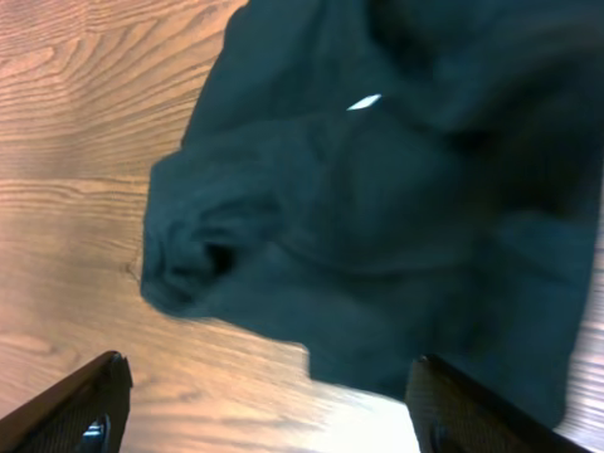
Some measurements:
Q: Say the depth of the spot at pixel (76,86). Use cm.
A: 34.7 centimetres
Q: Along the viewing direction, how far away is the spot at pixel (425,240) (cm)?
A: 23.0 centimetres
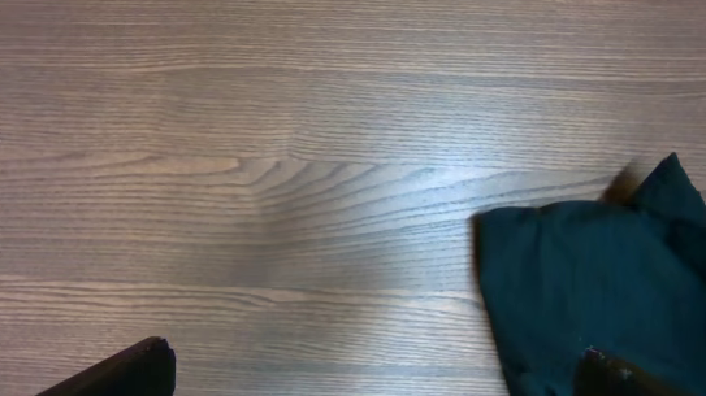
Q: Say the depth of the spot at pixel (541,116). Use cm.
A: 40.8 centimetres
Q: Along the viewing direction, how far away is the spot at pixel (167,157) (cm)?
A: 41.4 centimetres
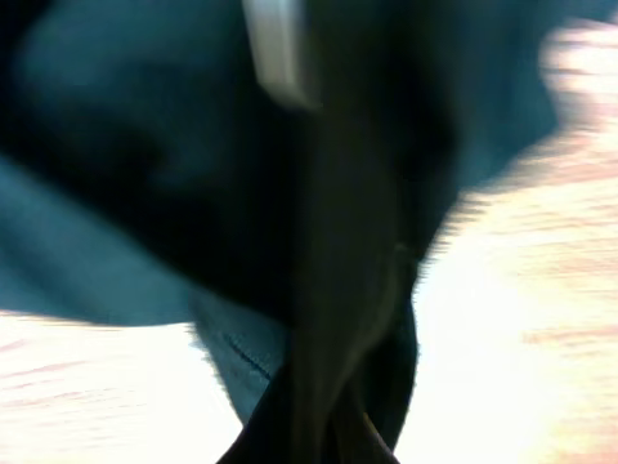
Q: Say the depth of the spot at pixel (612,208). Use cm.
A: 17.6 centimetres
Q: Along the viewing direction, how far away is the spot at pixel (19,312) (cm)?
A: 21.5 centimetres
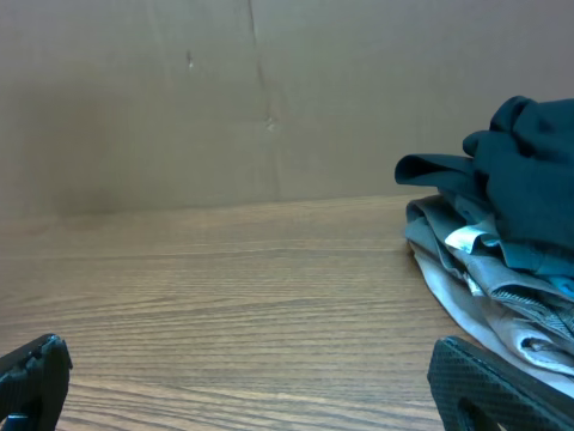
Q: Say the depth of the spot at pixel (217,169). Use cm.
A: 63.5 centimetres
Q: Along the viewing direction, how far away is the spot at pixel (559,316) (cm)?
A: 27.3 centimetres
